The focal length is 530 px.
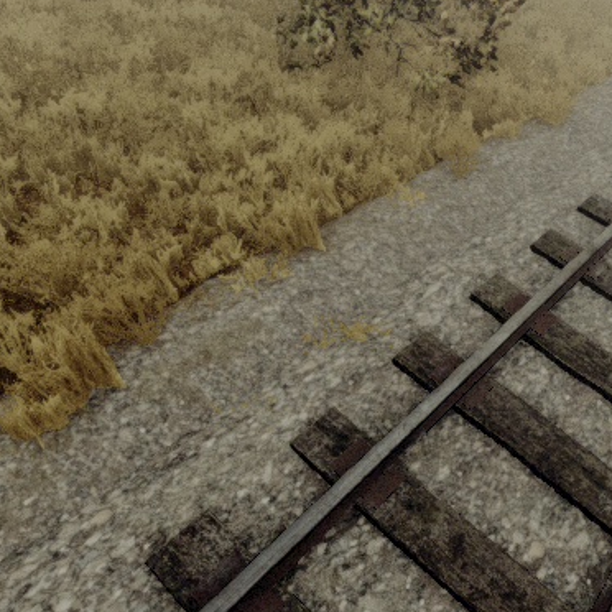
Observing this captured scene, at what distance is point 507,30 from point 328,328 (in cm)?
774

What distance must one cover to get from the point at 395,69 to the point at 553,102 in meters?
2.38

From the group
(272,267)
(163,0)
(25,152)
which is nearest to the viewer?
(272,267)

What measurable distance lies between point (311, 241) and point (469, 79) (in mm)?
5401

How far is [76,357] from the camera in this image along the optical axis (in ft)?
12.1

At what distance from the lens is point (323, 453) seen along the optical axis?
3210 millimetres

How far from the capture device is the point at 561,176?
6.00 meters

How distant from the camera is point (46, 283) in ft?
14.6

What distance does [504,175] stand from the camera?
5982mm

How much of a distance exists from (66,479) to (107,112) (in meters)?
4.19

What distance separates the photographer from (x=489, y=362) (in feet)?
12.3

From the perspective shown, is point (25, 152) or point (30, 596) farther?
point (25, 152)

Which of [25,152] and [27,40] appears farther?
[27,40]

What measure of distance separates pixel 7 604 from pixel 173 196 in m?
4.17

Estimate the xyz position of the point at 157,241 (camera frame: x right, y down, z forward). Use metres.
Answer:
(-1.33, -0.57, 5.30)

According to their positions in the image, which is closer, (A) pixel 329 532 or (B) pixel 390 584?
(B) pixel 390 584

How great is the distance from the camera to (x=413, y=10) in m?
9.42

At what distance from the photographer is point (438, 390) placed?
3361mm

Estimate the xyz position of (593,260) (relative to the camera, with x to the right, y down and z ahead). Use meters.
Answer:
(2.73, -0.43, 4.67)

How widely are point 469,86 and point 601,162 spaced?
260 centimetres

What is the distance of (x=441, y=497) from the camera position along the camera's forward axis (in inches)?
122

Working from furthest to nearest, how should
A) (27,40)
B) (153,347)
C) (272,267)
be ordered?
(27,40) → (272,267) → (153,347)

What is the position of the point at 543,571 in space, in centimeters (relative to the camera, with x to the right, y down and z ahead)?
(139, 156, 277)
